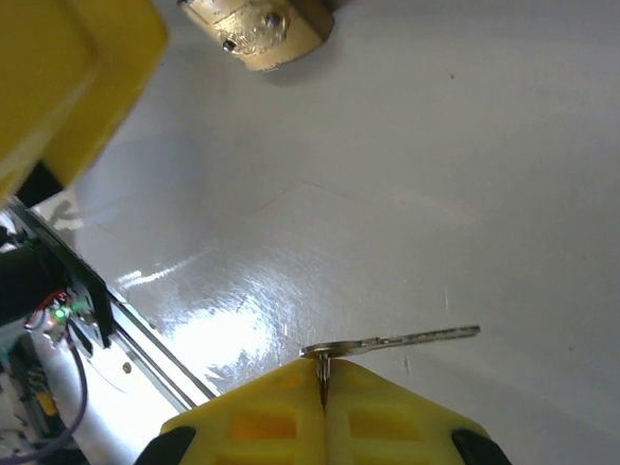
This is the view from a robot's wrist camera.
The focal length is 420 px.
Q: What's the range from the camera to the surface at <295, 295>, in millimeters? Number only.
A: 152
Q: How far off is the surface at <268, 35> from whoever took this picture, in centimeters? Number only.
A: 9.8
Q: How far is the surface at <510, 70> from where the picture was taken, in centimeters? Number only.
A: 7.9
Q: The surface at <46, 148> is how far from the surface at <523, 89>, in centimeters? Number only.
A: 13.1
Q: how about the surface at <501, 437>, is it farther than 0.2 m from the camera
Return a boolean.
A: False
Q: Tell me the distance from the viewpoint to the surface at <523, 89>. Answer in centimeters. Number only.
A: 7.8
